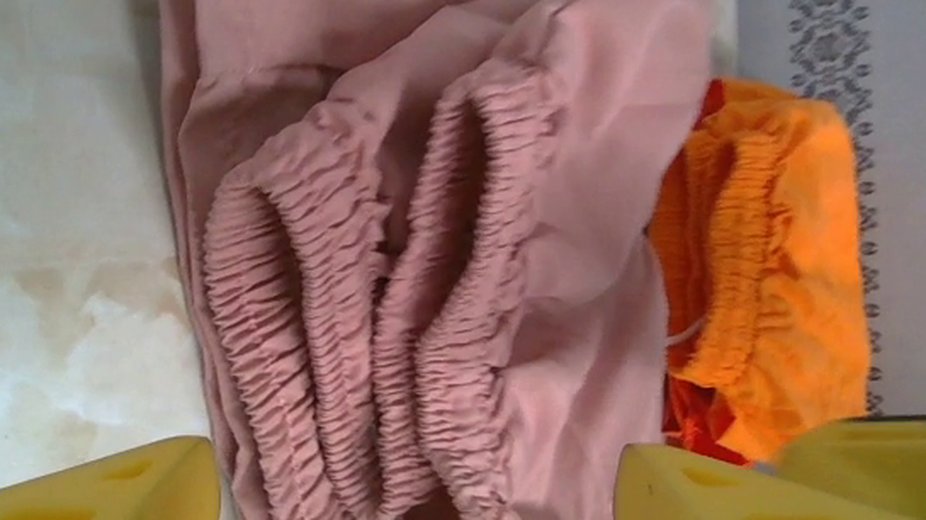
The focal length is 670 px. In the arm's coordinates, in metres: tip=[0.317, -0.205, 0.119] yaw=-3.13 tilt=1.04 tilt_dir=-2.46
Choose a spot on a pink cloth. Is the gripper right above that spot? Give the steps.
Pink cloth: at (432, 92)
Going straight down, the gripper lands at: (64, 402)
Gap right in the picture: about 0.074 m
Gap up in the picture: about 0.084 m
Picture right, in the arm's axes = (cos(yaw), sin(yaw)) = (cos(-3.13), sin(-3.13)) = (-1.000, -0.012)
Picture up, in the arm's axes = (-sin(yaw), cos(yaw)) = (0.012, -1.000)
Move = gap right * picture right + gap up * picture up = 0.074 * (-1.000, -0.012) + 0.084 * (0.012, -1.000) = (-0.073, -0.085) m
Target = tip + move = (0.317, -0.205) + (-0.073, -0.085) = (0.244, -0.290) m
Distance to move = sqrt((-0.073)^2 + (-0.085)^2) = 0.112 m
Lined up (within 0.02 m)? 0.112 >= 0.02, so no
